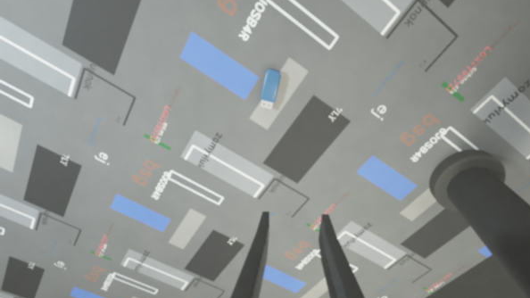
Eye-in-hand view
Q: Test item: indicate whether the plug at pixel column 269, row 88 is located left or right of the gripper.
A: Left
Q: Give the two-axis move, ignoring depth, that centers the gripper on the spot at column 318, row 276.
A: 52mm to the right / 291mm down
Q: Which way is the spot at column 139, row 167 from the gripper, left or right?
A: Left
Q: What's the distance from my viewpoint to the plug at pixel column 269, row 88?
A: 324mm
